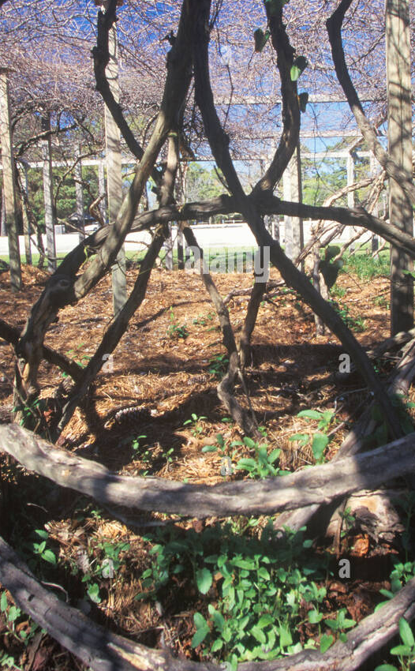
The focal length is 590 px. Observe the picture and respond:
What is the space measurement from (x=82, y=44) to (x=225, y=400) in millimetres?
5737

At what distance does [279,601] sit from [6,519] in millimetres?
1346

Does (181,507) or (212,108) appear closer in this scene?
(181,507)

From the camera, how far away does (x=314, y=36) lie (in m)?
5.85

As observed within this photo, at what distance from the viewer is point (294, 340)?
4881 millimetres

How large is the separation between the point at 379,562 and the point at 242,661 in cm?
74

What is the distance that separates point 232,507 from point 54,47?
739 centimetres

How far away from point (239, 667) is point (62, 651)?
0.76 metres

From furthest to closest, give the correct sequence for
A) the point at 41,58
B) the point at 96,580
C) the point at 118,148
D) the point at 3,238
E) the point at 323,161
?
the point at 3,238 → the point at 323,161 → the point at 41,58 → the point at 118,148 → the point at 96,580

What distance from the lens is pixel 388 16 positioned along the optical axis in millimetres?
3637

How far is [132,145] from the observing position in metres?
3.30

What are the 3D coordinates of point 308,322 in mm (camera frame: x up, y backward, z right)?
(125, -5424, 924)

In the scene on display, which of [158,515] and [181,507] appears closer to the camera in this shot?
[181,507]

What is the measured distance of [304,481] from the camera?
7.32ft

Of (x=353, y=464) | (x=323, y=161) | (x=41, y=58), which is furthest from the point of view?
(x=323, y=161)

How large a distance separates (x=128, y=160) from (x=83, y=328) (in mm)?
7776

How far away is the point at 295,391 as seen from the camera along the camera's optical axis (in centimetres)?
386

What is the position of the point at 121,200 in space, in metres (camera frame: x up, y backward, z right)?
(1.34, -5.81, -0.85)

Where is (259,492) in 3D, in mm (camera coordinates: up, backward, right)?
(-581, -2247, 197)

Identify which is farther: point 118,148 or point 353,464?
point 118,148

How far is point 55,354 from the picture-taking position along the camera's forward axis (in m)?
3.28

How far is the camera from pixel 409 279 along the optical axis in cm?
363

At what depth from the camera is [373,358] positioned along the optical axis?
3.50 m
